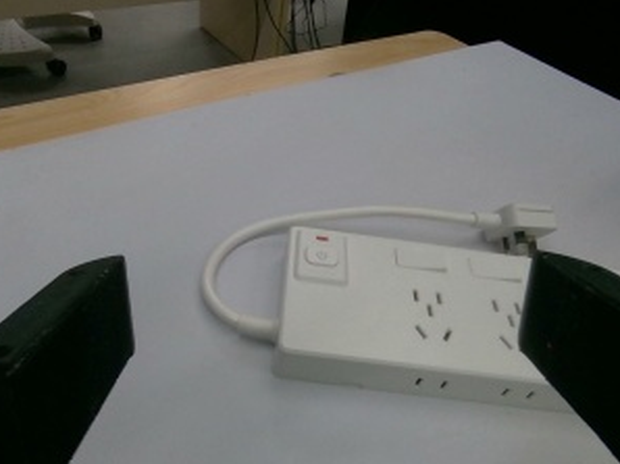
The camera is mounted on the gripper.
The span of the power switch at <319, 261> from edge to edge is 2.7 cm.
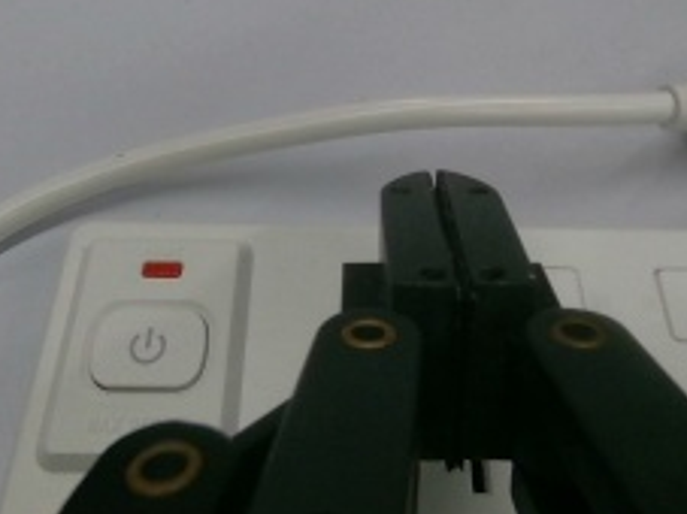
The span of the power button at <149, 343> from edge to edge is 1.8 cm.
